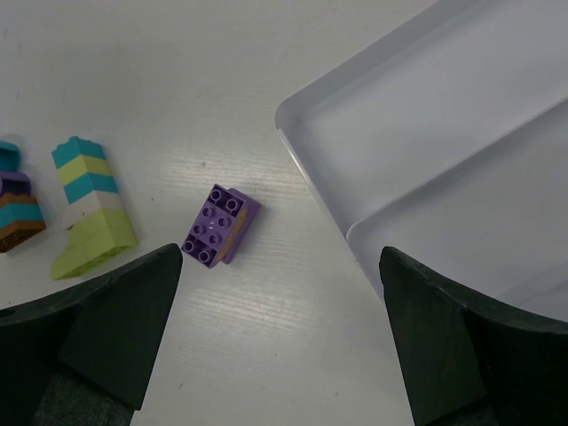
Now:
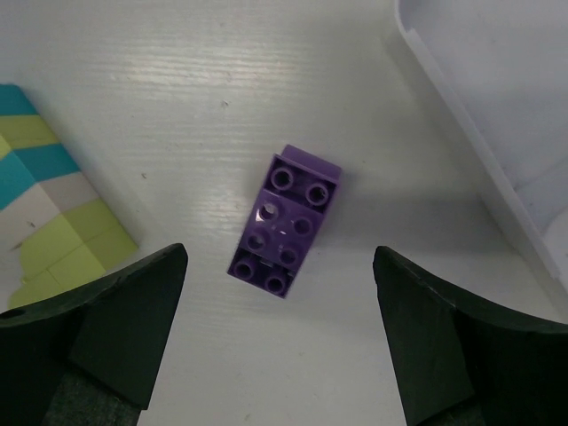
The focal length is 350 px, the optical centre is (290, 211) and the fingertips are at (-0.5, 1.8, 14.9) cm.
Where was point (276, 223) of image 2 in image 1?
[209, 219]
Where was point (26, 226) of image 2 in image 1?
[79, 215]
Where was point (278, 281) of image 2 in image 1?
[205, 254]
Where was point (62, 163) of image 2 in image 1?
[110, 186]
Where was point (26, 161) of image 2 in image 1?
[92, 178]
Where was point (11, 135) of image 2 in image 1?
[89, 165]
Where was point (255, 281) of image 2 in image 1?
[193, 253]
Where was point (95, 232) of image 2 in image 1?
[116, 225]
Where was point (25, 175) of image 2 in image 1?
[89, 185]
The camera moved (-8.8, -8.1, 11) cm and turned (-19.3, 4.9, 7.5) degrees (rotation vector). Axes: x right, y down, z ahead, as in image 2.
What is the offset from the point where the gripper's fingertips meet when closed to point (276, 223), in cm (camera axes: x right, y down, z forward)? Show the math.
In image 1: (209, 219)
Lens distortion: small
Corrected for the turn = (209, 219) rotated by (19.3, -4.9, -7.5) degrees = (166, 110)
Parallax in y = 110 - 223 = -113 px
Pixels from centre = 110 - 211 = -101 px
Depth = (focal length * move down - pixels from centre * move ahead) / parallax = (350 * (-8.1) - (-101) * 11) / (-113) = (-2835 - (-1111)) / (-113) = -1724 / (-113) = 15.3 cm
Right of the camera = (x - centre x) * depth / focal length = (276 - 290) * 15.3 / 350 = -0.6 cm
Down from the camera = (y - centre y) * depth / focal length = (223 - 211) * 15.3 / 350 = 0.5 cm
From the fingertips = (right, down, depth) - fingertips = (-0.6, 0.5, 15.3) - (-0.5, 1.8, 14.9) = (-0.1, -1.3, 0.4) cm
Would closing now pinch that exact spot? maybe
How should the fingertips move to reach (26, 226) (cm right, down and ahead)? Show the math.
In image 1: (79, 215)
Lens distortion: small
Corrected for the turn = (79, 215) rotated by (19.3, -4.9, -7.5) degrees = (20, 123)
Parallax in y = 123 - 226 = -103 px
Pixels from centre = 123 - 211 = -88 px
Depth = (focal length * move down - pixels from centre * move ahead) / parallax = (350 * (-8.1) - (-88) * 11) / (-103) = (-2835 - (-968)) / (-103) = -1867 / (-103) = 18.1 cm
Right of the camera: about -13.9 cm
Down from the camera: about 0.8 cm
From the fingertips = (right, down, depth) - fingertips = (-13.9, 0.8, 18.1) - (-0.5, 1.8, 14.9) = (-13.4, -1.0, 3.2) cm
Would closing now pinch that exact spot? no
